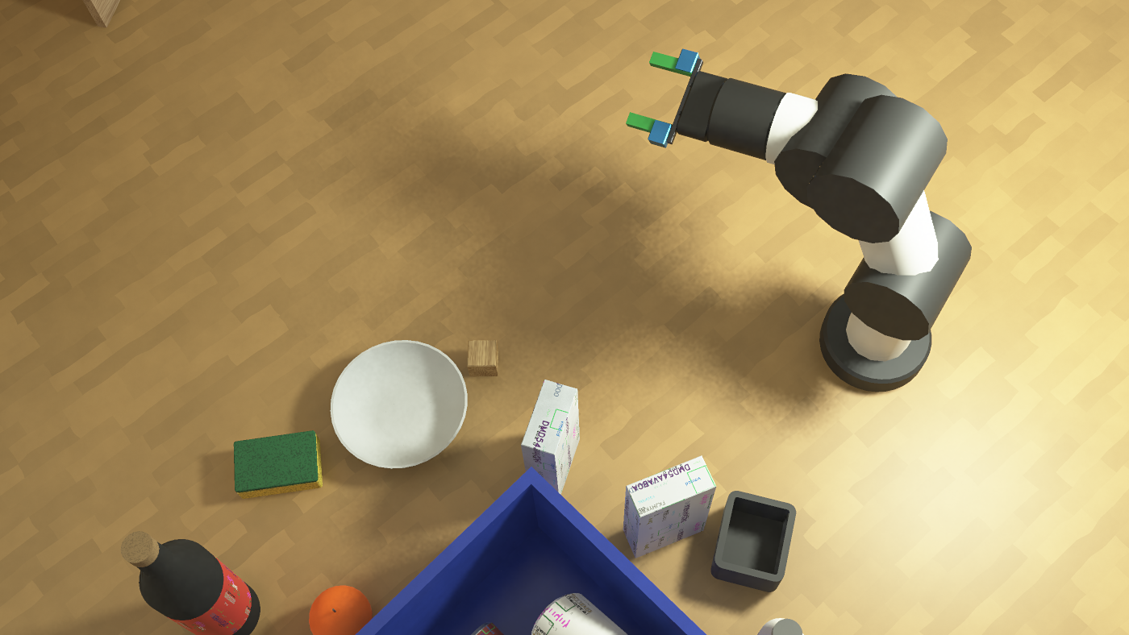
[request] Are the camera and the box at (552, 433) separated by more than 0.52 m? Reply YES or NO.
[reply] YES
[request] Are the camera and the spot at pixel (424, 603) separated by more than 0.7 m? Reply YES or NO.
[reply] YES
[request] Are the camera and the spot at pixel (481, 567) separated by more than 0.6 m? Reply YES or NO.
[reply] YES
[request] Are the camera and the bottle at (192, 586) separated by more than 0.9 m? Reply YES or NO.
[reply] YES
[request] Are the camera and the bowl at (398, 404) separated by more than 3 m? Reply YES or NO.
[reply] NO
